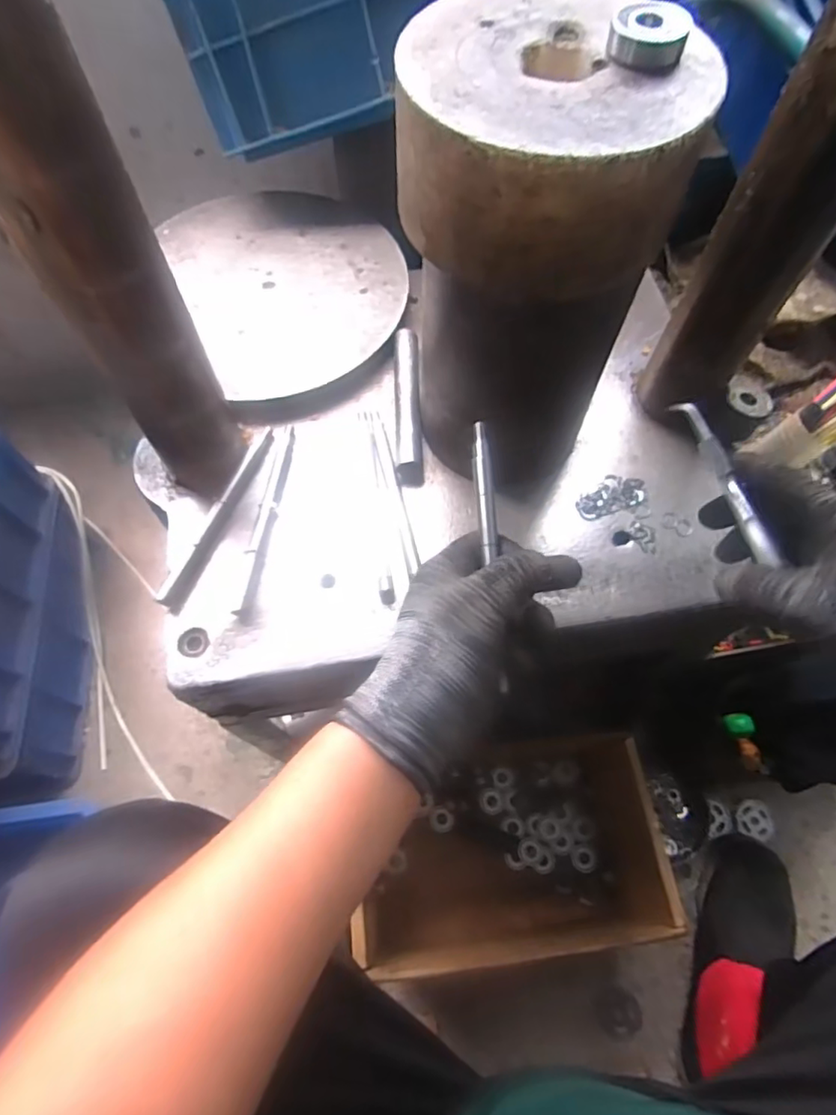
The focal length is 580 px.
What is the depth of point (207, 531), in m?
0.437
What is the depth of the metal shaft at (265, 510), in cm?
44.6
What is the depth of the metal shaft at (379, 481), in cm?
44.9
